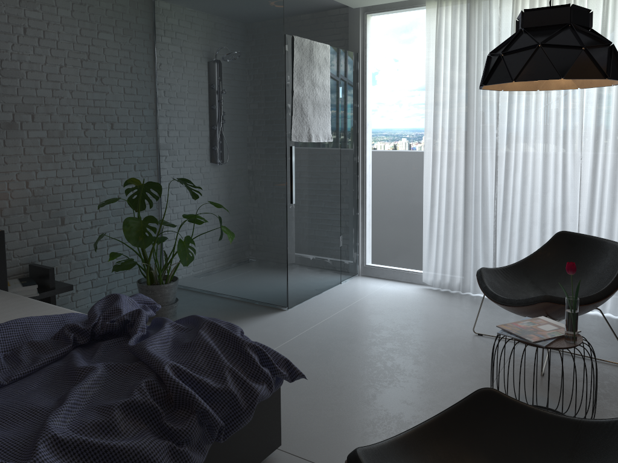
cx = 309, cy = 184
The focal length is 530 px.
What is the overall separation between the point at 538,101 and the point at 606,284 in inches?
60.9

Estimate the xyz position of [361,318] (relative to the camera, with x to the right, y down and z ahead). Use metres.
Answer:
(0.39, 0.99, 3.95)

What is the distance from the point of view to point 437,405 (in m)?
2.68

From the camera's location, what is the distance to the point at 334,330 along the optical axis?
3.70 metres

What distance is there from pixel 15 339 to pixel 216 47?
9.25 ft

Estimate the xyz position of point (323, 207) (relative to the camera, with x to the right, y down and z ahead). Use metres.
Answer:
(0.13, 0.20, 4.53)

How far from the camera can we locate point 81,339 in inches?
83.9

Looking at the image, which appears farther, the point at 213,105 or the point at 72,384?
the point at 213,105

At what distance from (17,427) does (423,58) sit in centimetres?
406

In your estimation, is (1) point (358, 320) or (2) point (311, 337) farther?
(1) point (358, 320)

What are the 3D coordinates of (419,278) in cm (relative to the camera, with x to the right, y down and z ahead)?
(99, 85, 481)

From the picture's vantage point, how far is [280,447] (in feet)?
7.65

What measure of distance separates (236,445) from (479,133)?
10.5ft

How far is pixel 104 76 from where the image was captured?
4274 mm

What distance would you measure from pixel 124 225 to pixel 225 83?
147cm

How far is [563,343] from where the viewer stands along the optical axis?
7.68ft

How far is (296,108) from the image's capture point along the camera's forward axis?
409 cm

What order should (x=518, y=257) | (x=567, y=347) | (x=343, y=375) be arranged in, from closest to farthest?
(x=567, y=347)
(x=343, y=375)
(x=518, y=257)

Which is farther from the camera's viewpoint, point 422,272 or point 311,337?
point 422,272

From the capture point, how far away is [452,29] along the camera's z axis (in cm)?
435

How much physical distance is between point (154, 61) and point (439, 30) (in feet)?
8.10

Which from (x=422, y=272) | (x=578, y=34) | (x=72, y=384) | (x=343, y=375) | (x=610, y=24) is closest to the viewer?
(x=72, y=384)

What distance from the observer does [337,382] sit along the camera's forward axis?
9.61 ft
